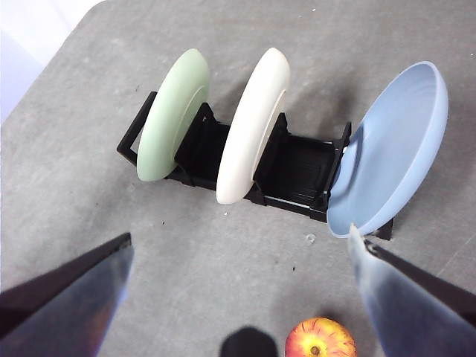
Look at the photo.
Q: In the robot's wrist image, does the tool tip move up or down to aim at the apple seen at (319, 338)? Reply in plain English.
A: From the wrist cam's viewpoint, getting the tool on the apple seen at (319, 338) means going down.
Q: Along the approach direction, how far must the gripper still advance to reach the apple seen at (319, 338)? Answer in m. Reply in plain English.
A: The apple seen at (319, 338) lies ahead of the gripper tips, along the gripper axis, by 0.132 metres.
Q: Which direction and how far sideways to align the fingertips with the apple seen at (319, 338)? Answer in m. Reply in plain English.
A: Measured sideways from the fingers, the position of the apple seen at (319, 338) is 0.073 metres to the right.
